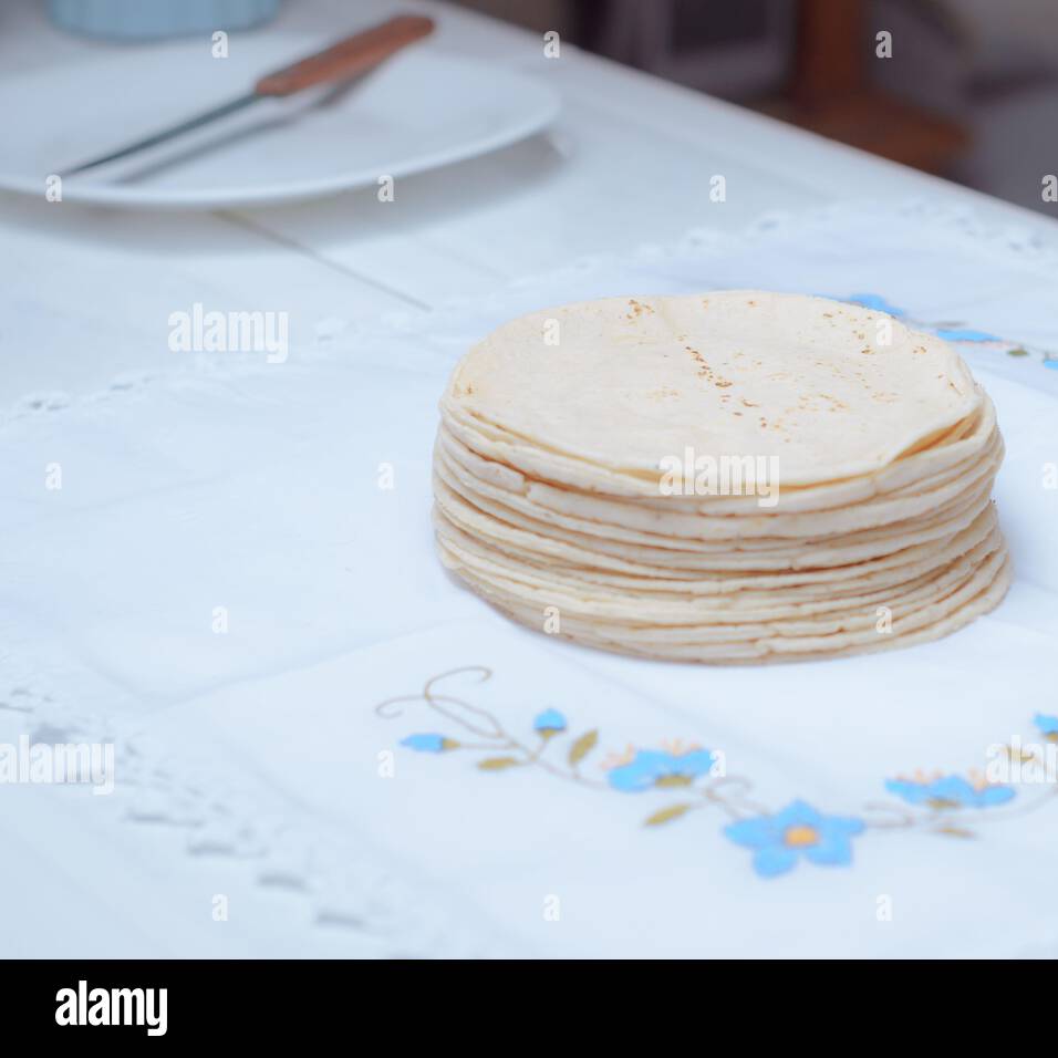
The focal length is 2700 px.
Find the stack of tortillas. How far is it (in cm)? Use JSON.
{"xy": [719, 477], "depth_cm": 65.8}
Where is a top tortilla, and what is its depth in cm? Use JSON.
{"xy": [718, 382], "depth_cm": 70.9}
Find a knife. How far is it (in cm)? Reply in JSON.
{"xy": [296, 78], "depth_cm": 105.2}
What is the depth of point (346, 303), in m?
0.905
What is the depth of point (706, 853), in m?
0.602
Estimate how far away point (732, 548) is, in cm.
66.8
